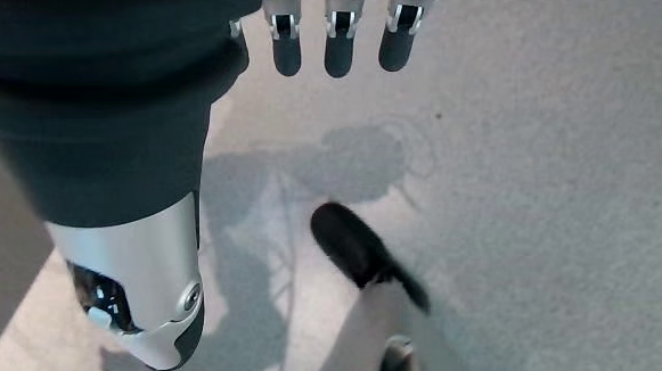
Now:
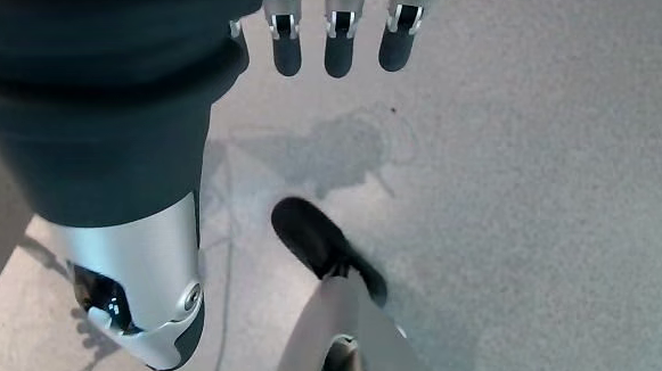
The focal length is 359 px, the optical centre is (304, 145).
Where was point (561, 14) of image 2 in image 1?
[620, 20]
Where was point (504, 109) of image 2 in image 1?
[558, 119]
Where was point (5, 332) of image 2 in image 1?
[42, 326]
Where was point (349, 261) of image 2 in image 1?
[391, 271]
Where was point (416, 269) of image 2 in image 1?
[460, 283]
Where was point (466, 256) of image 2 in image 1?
[514, 272]
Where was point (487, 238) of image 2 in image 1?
[537, 254]
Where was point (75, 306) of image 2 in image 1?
hidden
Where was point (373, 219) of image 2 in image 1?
[414, 229]
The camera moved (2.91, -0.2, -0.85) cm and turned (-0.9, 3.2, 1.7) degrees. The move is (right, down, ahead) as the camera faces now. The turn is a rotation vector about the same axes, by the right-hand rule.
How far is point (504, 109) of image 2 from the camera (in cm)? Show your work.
Same point in image 1: (558, 119)
Lens distortion: small
Without the rotation = (558, 119) rotated by (0.9, -3.2, -1.7) degrees = (528, 107)
Parallax in x = 528 − 504 = 24 px
Pixels from centre = 528 − 304 = 224 px
Depth = (focal length × move right − pixels from centre × move ahead) / parallax = (359 × 2.91 − 224 × (-0.85)) / 24 = (1044.69 − (-190.4)) / 24 = 1235.09 / 24 = 51.5 cm
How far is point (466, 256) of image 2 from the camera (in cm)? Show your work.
Same point in image 1: (514, 272)
Lens distortion: small
Without the rotation = (514, 272) rotated by (0.9, -3.2, -1.7) degrees = (490, 256)
Parallax in x = 490 − 466 = 24 px
Pixels from centre = 490 − 304 = 186 px
Depth = (focal length × move right − pixels from centre × move ahead) / parallax = (359 × 2.91 − 186 × (-0.85)) / 24 = (1044.69 − (-158.1)) / 24 = 1202.79 / 24 = 50.1 cm
